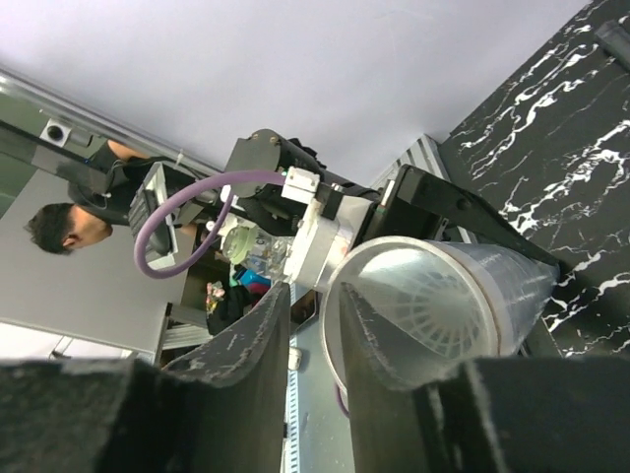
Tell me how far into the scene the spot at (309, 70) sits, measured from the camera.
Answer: 64.2 cm
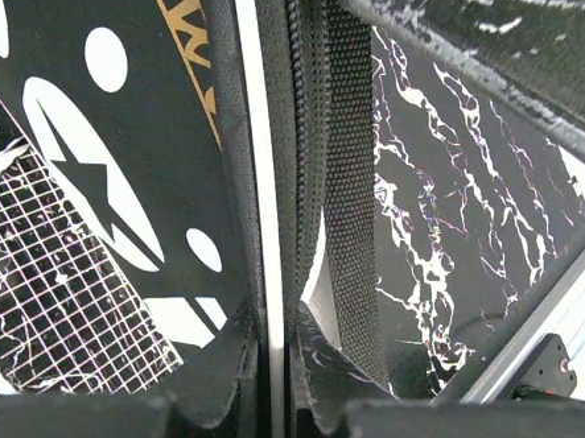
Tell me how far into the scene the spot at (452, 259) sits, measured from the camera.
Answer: 47.0 cm
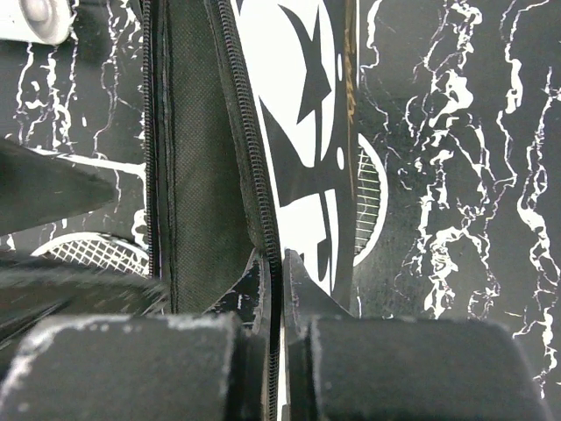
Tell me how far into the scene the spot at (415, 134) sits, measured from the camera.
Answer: 33.7 cm
